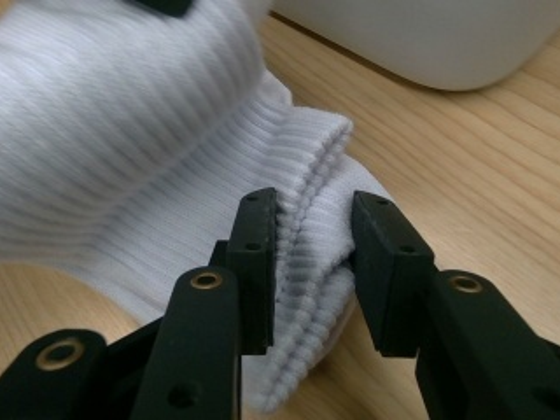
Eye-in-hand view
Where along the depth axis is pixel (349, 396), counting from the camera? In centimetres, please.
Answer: roughly 10 centimetres
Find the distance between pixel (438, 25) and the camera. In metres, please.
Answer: roughly 0.12 metres
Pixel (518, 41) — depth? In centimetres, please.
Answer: roughly 12 centimetres
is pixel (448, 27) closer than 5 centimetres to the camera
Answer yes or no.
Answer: no
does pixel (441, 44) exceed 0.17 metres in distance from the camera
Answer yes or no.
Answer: no
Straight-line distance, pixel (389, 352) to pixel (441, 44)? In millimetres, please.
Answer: roughly 100 millimetres
